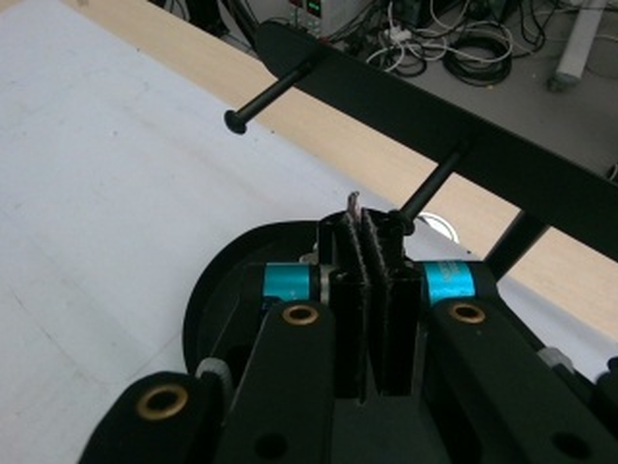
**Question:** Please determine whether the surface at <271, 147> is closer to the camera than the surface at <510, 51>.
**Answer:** yes

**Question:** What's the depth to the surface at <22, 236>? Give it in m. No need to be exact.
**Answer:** 0.34 metres

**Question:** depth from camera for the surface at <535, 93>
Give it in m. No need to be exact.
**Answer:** 1.48 metres

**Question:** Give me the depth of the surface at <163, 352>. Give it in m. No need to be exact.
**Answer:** 0.29 metres

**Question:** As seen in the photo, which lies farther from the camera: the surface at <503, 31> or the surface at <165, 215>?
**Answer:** the surface at <503, 31>

